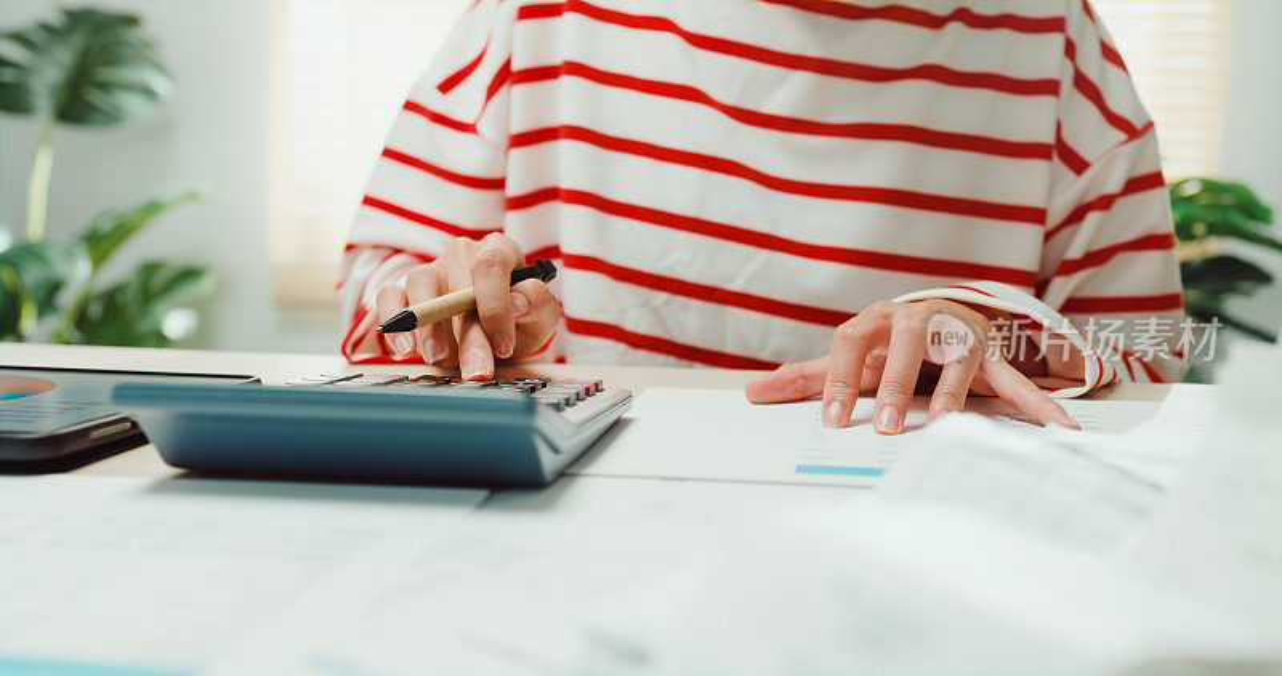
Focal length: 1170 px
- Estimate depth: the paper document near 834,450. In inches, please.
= 18.3
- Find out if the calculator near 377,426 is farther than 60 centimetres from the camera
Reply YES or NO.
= NO
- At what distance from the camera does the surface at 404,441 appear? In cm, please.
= 39.0
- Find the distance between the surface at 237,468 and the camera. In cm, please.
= 41.6
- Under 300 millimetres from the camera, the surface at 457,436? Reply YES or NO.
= NO
